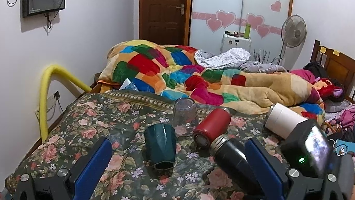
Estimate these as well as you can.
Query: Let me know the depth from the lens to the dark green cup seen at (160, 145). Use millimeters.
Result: ~312 millimeters.
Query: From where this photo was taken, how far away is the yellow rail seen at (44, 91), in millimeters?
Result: ~870 millimeters.
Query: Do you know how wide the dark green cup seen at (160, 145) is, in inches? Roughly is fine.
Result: ~3 inches.
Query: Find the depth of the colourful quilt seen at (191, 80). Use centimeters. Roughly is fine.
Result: ~85 centimeters.
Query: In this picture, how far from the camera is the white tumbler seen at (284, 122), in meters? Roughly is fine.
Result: ~0.36 meters.
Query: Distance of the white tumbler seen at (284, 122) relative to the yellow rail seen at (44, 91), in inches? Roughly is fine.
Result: ~55 inches.
